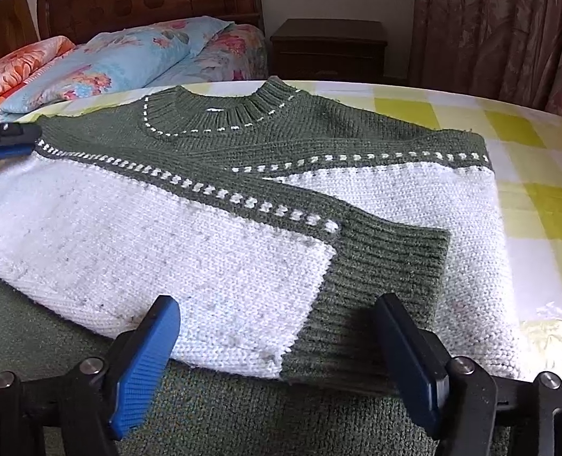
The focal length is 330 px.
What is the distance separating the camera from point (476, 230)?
0.448 ft

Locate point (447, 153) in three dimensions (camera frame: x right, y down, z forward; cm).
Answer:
(10.3, -4.4, 18.0)

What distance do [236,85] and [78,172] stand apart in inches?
7.45

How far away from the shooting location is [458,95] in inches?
11.12

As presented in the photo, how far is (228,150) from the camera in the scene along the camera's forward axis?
21.4 cm

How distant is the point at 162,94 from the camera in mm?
283

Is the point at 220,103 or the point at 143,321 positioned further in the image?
the point at 220,103

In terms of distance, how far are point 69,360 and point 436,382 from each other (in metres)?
0.152

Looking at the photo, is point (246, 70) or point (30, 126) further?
point (246, 70)

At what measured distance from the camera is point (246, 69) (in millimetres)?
1133

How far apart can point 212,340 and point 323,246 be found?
61mm

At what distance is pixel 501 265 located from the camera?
0.399ft

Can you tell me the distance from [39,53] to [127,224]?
135.4 centimetres

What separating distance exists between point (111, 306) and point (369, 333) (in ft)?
0.357

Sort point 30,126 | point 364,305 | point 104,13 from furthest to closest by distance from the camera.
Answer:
1. point 104,13
2. point 30,126
3. point 364,305

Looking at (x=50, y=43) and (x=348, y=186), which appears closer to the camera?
(x=348, y=186)

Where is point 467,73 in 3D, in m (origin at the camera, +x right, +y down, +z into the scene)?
(0.478, -0.385, 0.667)

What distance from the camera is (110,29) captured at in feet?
4.563

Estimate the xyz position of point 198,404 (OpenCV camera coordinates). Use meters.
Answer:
(-0.032, 0.070, 0.113)

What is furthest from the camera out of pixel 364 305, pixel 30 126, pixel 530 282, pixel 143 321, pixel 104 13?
pixel 104 13

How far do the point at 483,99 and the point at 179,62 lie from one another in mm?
1032

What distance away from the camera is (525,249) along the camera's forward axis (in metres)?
0.155

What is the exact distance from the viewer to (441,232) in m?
0.133
